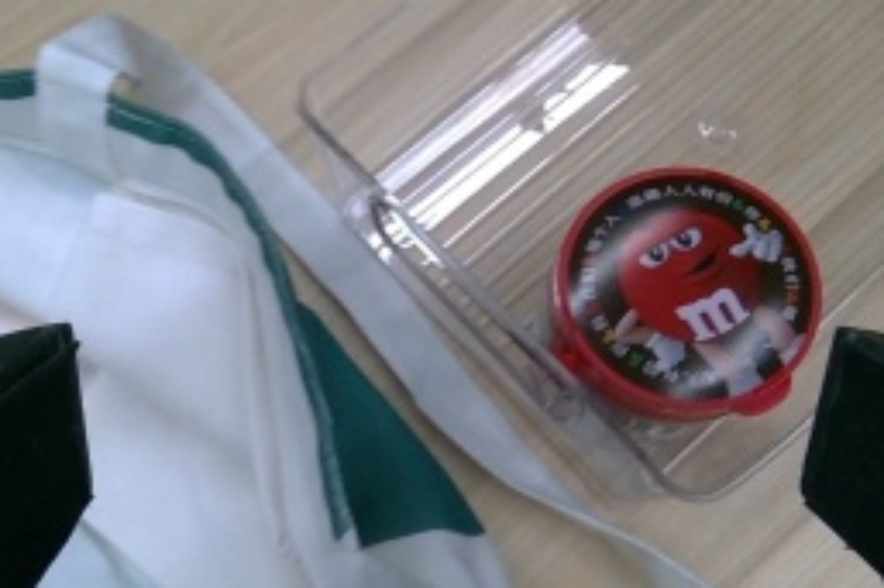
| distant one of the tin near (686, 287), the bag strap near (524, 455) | the bag strap |
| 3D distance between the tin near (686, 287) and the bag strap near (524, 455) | 85mm |
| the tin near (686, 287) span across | 68mm |
